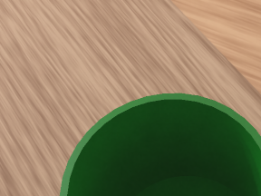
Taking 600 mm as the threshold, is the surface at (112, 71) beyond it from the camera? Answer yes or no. No.
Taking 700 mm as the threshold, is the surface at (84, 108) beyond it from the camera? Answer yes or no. No.
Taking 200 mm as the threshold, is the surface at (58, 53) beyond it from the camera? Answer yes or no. Yes.
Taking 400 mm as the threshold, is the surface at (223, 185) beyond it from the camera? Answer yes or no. No.
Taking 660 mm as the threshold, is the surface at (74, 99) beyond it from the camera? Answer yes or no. No.
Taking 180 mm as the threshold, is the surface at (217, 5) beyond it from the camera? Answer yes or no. Yes.
